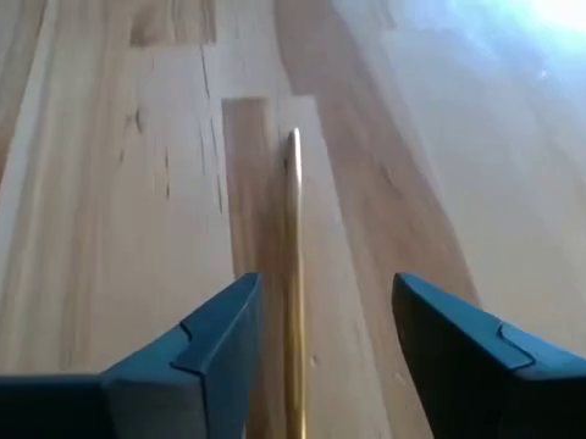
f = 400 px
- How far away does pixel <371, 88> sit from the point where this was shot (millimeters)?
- 196 millimeters
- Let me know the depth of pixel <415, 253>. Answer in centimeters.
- 15.2 centimeters
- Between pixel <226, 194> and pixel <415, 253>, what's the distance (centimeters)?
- 7.8 centimeters
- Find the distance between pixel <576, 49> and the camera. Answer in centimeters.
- 22.3 centimeters
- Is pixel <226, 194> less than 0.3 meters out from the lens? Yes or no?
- yes
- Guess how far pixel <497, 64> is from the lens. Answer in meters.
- 0.212 meters
